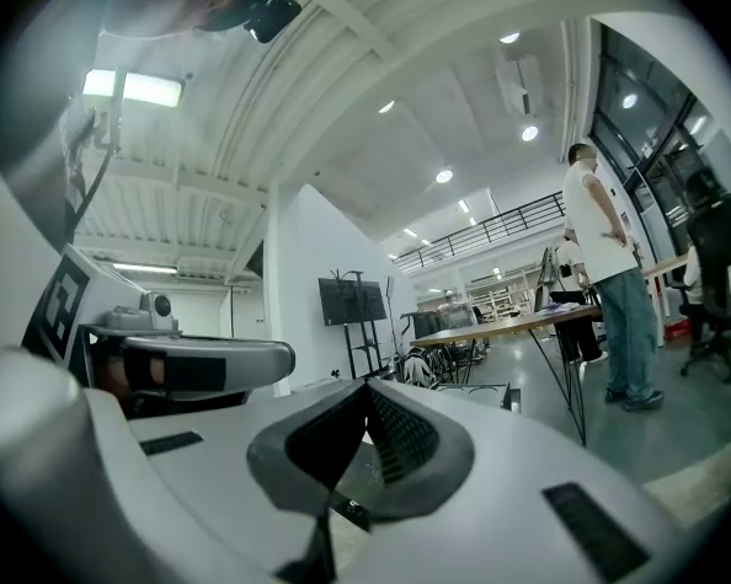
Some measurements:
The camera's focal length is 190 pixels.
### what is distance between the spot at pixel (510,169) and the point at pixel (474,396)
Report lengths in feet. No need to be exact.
23

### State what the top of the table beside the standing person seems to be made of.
The tabletop seems to be made of wood.

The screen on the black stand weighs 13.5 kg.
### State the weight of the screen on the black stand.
13.5 kg

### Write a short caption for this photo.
A gripper's fisheye view of a bright workshop with people standing and sitting on the right.

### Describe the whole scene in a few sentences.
A wide-angle view shows a large, bright indoor workspace with white walls and a high white ceiling. Dark gripper jaws and pale grey casing fill the foreground, while a screen on a stand and a table are further back. A person in a white top and blue trousers stands on the right, with other people partly visible nearby.

